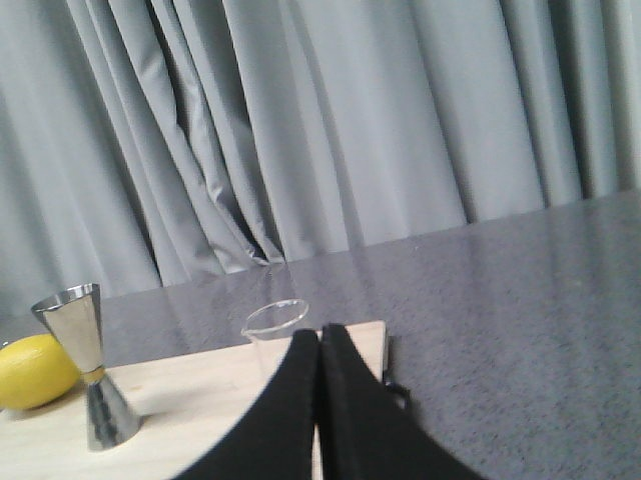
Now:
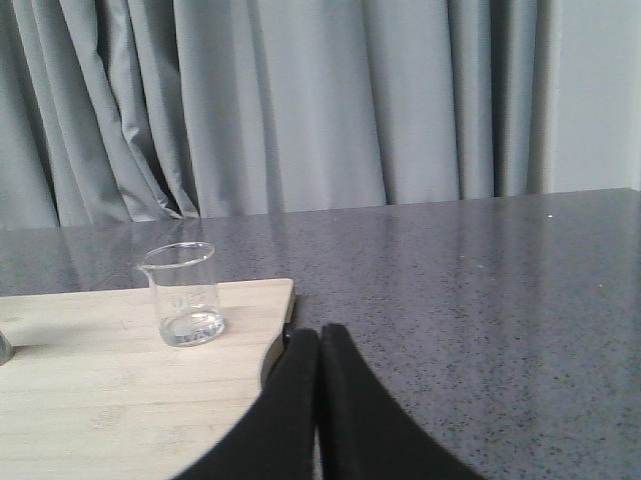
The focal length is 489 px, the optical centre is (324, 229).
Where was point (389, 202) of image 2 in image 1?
[469, 221]
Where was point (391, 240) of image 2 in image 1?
[477, 264]
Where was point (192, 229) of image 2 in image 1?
[280, 275]
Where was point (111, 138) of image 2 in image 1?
[199, 200]
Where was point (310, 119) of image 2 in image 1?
[378, 152]
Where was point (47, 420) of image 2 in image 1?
out of view
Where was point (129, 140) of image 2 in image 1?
[215, 199]
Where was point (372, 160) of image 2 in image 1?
[445, 182]
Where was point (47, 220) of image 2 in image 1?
[151, 282]
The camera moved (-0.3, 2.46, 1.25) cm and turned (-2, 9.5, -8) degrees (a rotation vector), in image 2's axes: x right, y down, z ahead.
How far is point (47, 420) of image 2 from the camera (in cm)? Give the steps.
Same point in image 1: out of view, so can't triangulate
Estimated depth ≈ 26.9 cm
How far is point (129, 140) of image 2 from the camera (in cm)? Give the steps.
Same point in image 1: (215, 199)
Lens distortion: small
Corrected for the turn = (215, 199) rotated by (2, -9.5, 8) degrees = (132, 158)
Parallax in y = 158 − 140 = 18 px
Pixels from centre = 158 − 229 = -71 px
Depth = (focal length × move down − pixels from centre × move ahead) ÷ parallax = (489 × 2.46 − (-71) × 1.25) ÷ 18 = (1202.94 − (-88.75)) ÷ 18 = 1291.69 ÷ 18 = 71.8 cm
